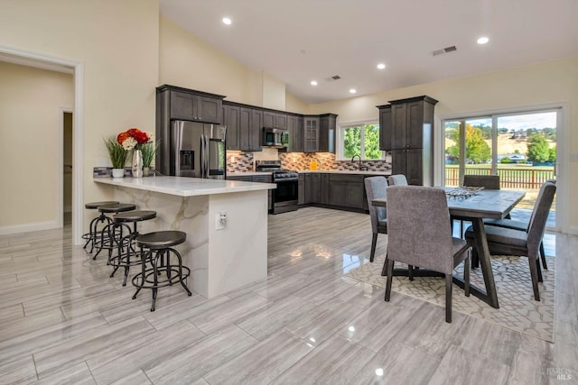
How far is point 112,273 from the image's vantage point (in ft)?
9.55

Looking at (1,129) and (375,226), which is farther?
(1,129)

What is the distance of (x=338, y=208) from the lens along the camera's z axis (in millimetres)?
7172

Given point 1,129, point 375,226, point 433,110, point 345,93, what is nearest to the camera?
point 375,226

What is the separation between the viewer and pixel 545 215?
2307mm

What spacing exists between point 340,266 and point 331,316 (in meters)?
1.09

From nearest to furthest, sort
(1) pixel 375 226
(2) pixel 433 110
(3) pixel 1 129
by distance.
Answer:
(1) pixel 375 226, (3) pixel 1 129, (2) pixel 433 110

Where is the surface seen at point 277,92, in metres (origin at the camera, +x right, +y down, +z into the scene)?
(-0.26, -2.33, 7.04)

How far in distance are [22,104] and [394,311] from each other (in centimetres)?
597

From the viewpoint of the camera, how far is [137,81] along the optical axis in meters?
4.59

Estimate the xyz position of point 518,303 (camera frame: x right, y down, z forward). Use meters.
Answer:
(1.79, 0.86, 2.35)

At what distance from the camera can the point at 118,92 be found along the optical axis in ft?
14.3

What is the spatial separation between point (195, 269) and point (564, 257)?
4.13 m

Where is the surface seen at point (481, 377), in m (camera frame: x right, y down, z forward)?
(0.98, 0.94, 1.53)

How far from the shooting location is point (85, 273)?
298 cm

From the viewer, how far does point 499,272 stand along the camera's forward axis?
120 inches

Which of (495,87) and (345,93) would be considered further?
(345,93)

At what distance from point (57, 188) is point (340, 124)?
605cm

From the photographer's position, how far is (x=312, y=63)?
19.7 ft

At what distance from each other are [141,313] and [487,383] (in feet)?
7.07

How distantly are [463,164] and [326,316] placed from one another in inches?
197

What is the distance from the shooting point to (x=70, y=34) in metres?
3.94

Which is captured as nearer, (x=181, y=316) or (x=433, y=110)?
(x=181, y=316)
